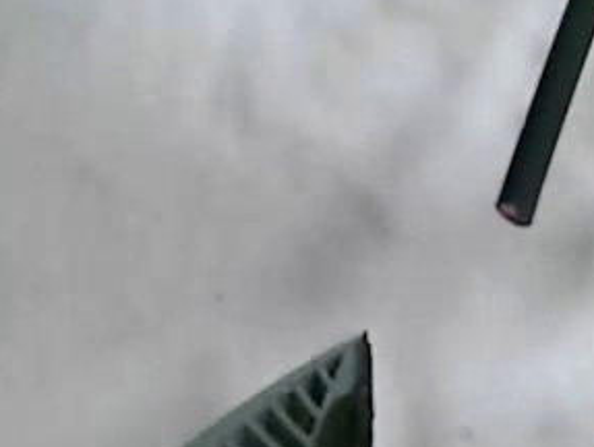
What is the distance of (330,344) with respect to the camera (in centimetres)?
16.1

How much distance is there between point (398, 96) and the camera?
15.6 centimetres

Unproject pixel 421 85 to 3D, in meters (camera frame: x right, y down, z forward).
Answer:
(0.021, -0.023, 0.155)

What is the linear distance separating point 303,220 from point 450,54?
0.038 meters

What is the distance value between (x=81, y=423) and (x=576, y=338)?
8.7 centimetres

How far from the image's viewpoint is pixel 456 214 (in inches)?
6.11

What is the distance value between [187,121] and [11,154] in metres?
0.032

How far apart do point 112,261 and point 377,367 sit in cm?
5.0

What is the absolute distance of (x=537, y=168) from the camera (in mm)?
104

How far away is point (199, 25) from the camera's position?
163mm

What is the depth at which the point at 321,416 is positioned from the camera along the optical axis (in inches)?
4.15

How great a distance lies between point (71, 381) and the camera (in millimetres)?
172

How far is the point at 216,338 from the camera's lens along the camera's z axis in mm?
166

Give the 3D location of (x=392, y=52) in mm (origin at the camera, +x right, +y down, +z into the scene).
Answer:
(16, -29, 156)

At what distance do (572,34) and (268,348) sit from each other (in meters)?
0.078

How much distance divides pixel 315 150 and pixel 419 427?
1.98 inches

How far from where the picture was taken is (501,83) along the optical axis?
0.152m

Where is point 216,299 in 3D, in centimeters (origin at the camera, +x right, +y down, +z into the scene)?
(-1.4, 1.3, 16.5)
